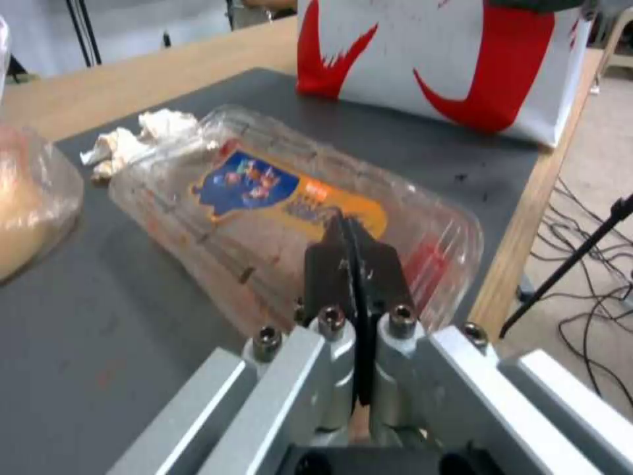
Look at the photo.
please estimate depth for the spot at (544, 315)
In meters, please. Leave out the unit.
1.111
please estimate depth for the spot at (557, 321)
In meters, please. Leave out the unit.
1.093
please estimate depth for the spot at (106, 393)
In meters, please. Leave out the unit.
0.142
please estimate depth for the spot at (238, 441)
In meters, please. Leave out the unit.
0.061
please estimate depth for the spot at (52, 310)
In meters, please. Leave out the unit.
0.174
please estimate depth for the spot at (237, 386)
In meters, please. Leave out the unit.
0.077
